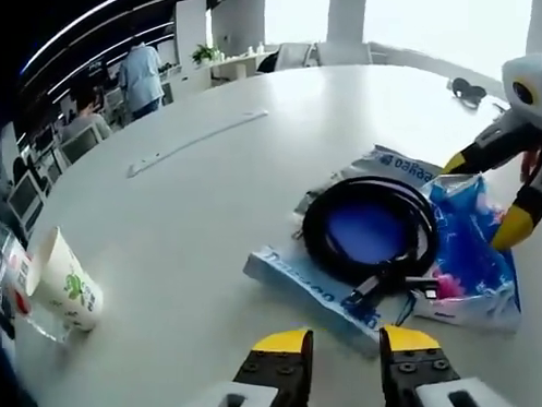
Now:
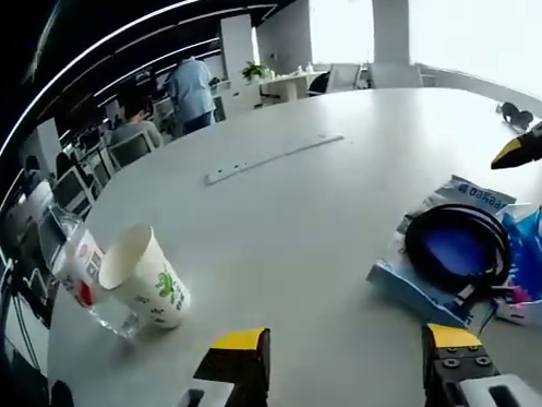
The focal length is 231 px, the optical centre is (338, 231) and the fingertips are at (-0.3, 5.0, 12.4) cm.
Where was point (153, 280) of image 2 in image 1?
[61, 283]
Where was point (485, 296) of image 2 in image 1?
[400, 289]
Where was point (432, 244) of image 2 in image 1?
[336, 226]
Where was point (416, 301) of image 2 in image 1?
[299, 298]
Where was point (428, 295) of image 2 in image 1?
[317, 290]
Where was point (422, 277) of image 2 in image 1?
[319, 267]
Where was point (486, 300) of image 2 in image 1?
[402, 294]
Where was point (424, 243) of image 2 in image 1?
[327, 225]
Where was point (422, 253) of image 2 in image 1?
[322, 237]
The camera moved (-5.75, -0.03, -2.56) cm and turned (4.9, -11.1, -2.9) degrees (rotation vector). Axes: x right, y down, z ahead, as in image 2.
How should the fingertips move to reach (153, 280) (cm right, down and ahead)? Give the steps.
Same point in image 1: (61, 283)
Lens distortion: too large to triangulate
Estimated depth ≈ 13.3 cm
Right of the camera ≈ -14.4 cm
Down from the camera ≈ 3.7 cm
Offset = (right, down, depth) - fingertips = (-14.4, 3.7, 13.3) - (-0.3, 5.0, 12.4) = (-14.1, -1.3, 0.9) cm
Would closing now pinch that exact spot? no
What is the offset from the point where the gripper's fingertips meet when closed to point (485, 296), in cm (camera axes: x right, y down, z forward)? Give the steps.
Same point in image 1: (400, 289)
Lens distortion: too large to triangulate
Estimated depth ≈ 16.4 cm
Right of the camera ≈ 12.6 cm
Down from the camera ≈ 5.5 cm
Offset = (right, down, depth) - fingertips = (12.6, 5.5, 16.4) - (-0.3, 5.0, 12.4) = (12.9, 0.5, 4.0) cm
Would closing now pinch that exact spot? no
